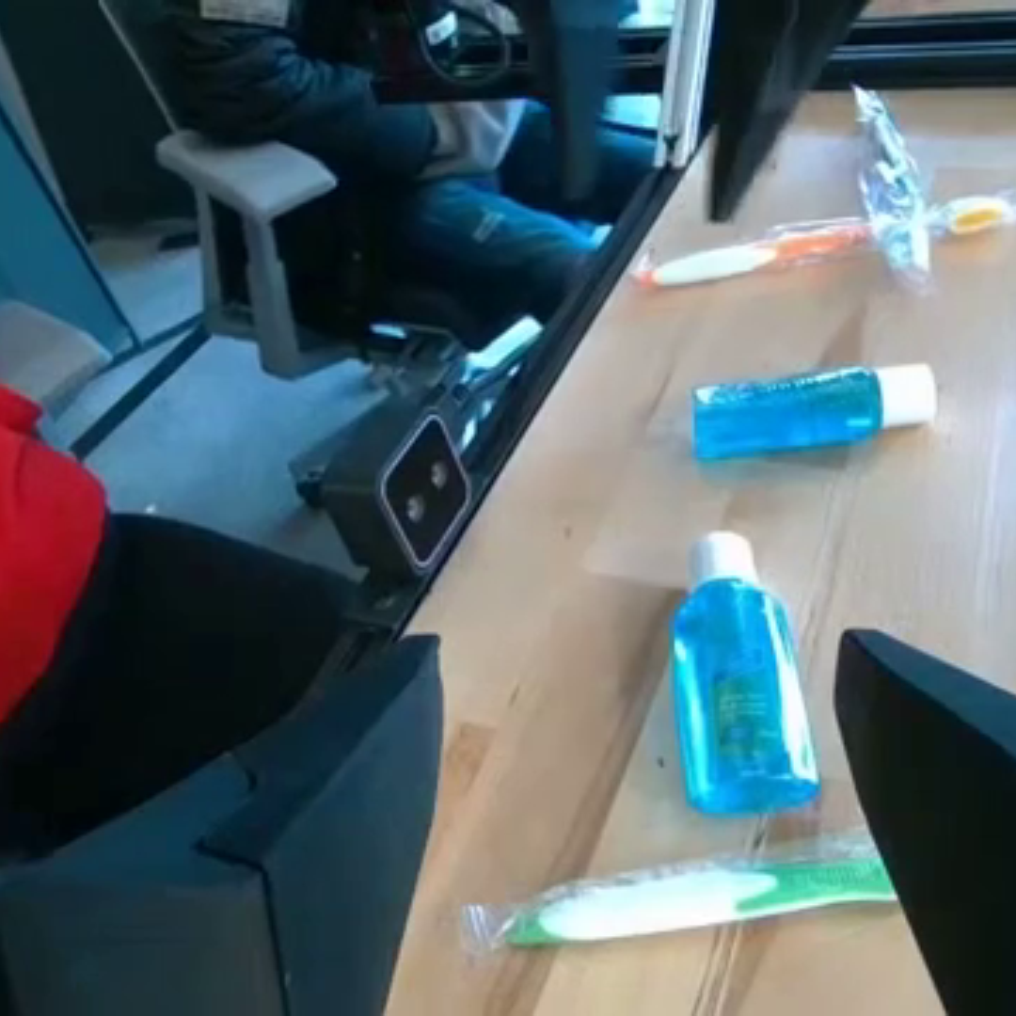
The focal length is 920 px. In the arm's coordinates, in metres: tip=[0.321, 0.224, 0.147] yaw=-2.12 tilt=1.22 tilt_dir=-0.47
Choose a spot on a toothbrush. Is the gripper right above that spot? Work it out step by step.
Toothbrush: pixel (678, 901)
Where the gripper would land: below the image
Offset right in the image ≈ -0.012 m
Offset up in the image ≈ 0.039 m
Image right, in the arm's axes = (cos(yaw), sin(yaw)) = (cos(-2.12), sin(-2.12)) = (-0.522, -0.853)
Image up, in the arm's axes = (-sin(yaw), cos(yaw)) = (0.853, -0.522)
Move = offset right × image right + offset up × image up = -0.012 × (-0.522, -0.853) + 0.039 × (0.853, -0.522) = (0.040, -0.010) m
Target = tip + move = (0.321, 0.224) + (0.040, -0.010) = (0.361, 0.214) m
Length of the move = √(0.040² + (-0.010)²) = 0.041 m
Lined up (within 0.02 m)? 0.041 ≥ 0.02, so no
